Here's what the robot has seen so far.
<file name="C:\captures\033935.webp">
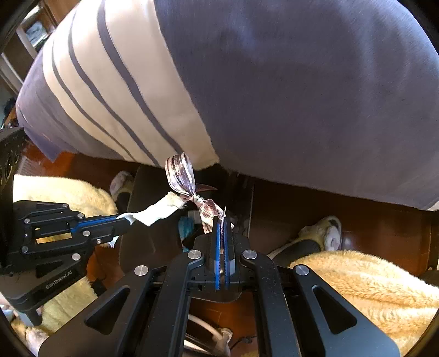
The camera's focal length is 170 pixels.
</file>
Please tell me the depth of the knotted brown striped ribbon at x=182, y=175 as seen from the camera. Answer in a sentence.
The estimated depth of the knotted brown striped ribbon at x=182, y=175 from the camera is 5.4 inches.
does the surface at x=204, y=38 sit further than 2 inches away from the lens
yes
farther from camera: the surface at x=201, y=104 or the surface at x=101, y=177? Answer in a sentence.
Between the surface at x=201, y=104 and the surface at x=101, y=177, the greater distance from the camera belongs to the surface at x=101, y=177.
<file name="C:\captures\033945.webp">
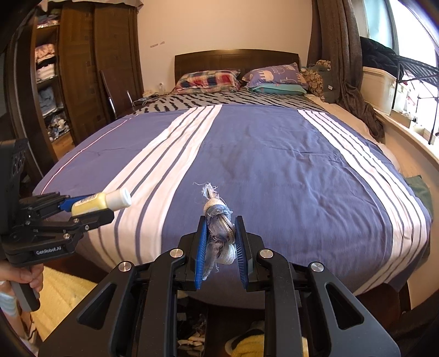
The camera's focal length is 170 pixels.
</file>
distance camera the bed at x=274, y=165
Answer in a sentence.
In this image, the depth of the bed at x=274, y=165 is roughly 14.8 inches.
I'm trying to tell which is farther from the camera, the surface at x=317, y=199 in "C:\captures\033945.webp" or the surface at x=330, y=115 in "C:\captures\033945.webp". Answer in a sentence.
Between the surface at x=317, y=199 in "C:\captures\033945.webp" and the surface at x=330, y=115 in "C:\captures\033945.webp", the greater distance from the camera belongs to the surface at x=330, y=115 in "C:\captures\033945.webp".
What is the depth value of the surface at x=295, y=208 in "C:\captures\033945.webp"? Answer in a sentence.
The surface at x=295, y=208 in "C:\captures\033945.webp" lies at roughly 10.5 inches from the camera.
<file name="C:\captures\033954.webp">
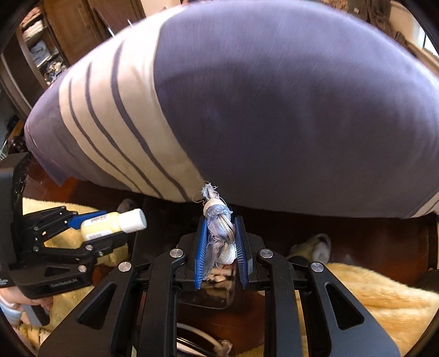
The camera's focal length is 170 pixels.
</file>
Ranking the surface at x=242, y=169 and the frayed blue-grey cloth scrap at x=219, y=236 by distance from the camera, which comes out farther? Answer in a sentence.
Between the surface at x=242, y=169 and the frayed blue-grey cloth scrap at x=219, y=236, the one lying at greater depth is the surface at x=242, y=169.
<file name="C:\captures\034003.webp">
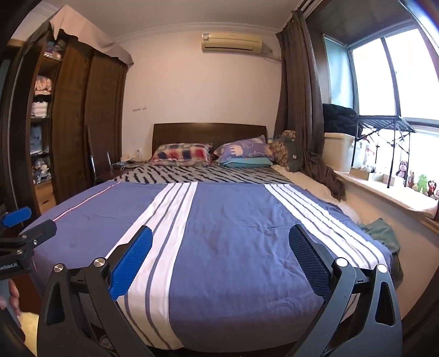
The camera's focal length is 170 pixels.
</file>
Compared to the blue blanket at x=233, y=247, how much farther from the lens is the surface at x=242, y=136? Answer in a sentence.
In this image, the surface at x=242, y=136 is behind the blue blanket at x=233, y=247 by roughly 63.9 inches.
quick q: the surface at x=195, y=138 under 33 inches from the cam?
no
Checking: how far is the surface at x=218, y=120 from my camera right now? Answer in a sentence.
The camera is separated from the surface at x=218, y=120 by 82.2 inches.
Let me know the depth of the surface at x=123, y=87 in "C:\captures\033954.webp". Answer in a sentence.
As far as I can tell, the surface at x=123, y=87 in "C:\captures\033954.webp" is 4.5 inches from the camera.
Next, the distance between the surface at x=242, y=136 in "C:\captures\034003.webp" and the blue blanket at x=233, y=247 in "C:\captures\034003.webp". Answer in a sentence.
The straight-line distance between the surface at x=242, y=136 in "C:\captures\034003.webp" and the blue blanket at x=233, y=247 in "C:\captures\034003.webp" is 71.0 inches.
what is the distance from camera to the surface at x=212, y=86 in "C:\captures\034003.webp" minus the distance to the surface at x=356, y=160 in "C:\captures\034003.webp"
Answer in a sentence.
The difference in camera distance, the surface at x=212, y=86 in "C:\captures\034003.webp" minus the surface at x=356, y=160 in "C:\captures\034003.webp", is 36.5 inches.
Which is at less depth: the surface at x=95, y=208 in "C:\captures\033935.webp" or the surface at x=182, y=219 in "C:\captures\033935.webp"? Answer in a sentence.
When the surface at x=95, y=208 in "C:\captures\033935.webp" and the surface at x=182, y=219 in "C:\captures\033935.webp" are compared by distance to the camera, the closer is the surface at x=95, y=208 in "C:\captures\033935.webp".
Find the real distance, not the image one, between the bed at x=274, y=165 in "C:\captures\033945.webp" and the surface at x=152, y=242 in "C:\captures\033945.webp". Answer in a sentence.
The bed at x=274, y=165 in "C:\captures\033945.webp" and the surface at x=152, y=242 in "C:\captures\033945.webp" are 11.9 inches apart.
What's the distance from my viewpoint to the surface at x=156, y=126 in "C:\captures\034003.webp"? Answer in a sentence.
Measured from the camera, the surface at x=156, y=126 in "C:\captures\034003.webp" is 80.3 inches away.
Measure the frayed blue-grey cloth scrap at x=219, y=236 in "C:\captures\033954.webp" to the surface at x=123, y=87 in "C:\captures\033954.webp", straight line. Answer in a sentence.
A string stretched from the frayed blue-grey cloth scrap at x=219, y=236 in "C:\captures\033954.webp" to the surface at x=123, y=87 in "C:\captures\033954.webp" would measure 5.8 inches.
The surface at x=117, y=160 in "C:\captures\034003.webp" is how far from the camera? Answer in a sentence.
The scene depth at the surface at x=117, y=160 in "C:\captures\034003.webp" is 81.8 inches.
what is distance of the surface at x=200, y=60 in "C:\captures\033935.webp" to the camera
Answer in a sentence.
The distance between the lens and the surface at x=200, y=60 in "C:\captures\033935.webp" is 3.1 inches.
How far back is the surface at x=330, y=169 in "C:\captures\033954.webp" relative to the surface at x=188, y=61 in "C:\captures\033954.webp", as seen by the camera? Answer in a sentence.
The depth gap between the surface at x=188, y=61 in "C:\captures\033954.webp" and the farther surface at x=330, y=169 in "C:\captures\033954.webp" is 1.6 inches.
